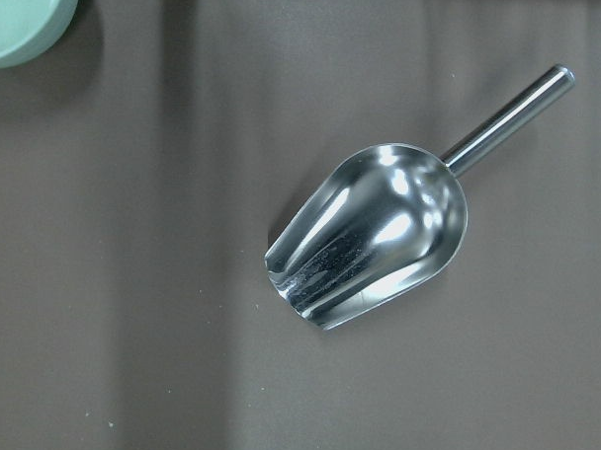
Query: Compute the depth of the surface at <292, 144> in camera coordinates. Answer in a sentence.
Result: The camera sees the surface at <292, 144> at a depth of 34.1 cm.
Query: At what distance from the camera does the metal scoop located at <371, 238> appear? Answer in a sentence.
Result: Measured from the camera, the metal scoop located at <371, 238> is 32.1 cm away.
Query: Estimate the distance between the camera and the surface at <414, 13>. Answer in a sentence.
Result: The camera's distance to the surface at <414, 13> comes out to 33.7 cm.
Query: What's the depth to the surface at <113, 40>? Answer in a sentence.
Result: The surface at <113, 40> sits 33.9 cm from the camera.
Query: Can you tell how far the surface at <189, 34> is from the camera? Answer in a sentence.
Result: The range from the camera to the surface at <189, 34> is 33.8 cm.
